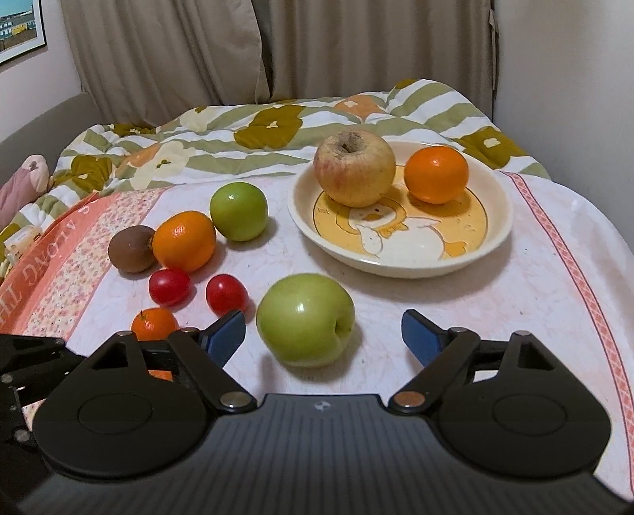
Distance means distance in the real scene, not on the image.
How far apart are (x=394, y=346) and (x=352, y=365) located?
1.15 inches

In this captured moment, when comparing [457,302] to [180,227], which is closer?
[457,302]

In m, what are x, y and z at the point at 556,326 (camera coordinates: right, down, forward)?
(0.170, 0.060, 0.156)

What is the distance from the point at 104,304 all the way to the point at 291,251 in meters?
0.190

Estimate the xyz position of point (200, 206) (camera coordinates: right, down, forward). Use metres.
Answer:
(-0.138, -0.042, 0.320)

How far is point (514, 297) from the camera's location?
182mm

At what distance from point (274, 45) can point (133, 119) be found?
91.7cm

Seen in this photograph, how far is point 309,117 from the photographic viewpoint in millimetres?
856

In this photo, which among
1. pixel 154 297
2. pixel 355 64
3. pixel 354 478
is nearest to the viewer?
pixel 354 478

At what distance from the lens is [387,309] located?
0.193 m

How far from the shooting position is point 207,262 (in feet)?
0.817

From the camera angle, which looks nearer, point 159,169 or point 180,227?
point 180,227

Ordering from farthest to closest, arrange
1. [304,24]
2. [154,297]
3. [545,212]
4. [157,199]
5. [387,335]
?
[304,24] → [157,199] → [545,212] → [154,297] → [387,335]

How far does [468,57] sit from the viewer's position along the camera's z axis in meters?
1.025

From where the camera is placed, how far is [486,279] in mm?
199

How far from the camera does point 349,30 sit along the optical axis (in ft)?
3.376

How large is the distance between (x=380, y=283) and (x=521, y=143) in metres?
1.154

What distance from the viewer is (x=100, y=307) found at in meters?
0.218

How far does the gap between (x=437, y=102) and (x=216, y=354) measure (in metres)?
1.041

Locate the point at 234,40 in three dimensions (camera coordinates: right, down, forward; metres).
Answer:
(-0.344, -0.817, 0.949)

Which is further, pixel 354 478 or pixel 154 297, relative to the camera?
pixel 154 297

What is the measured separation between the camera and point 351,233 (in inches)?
9.71

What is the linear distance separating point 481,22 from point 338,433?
1.445 m
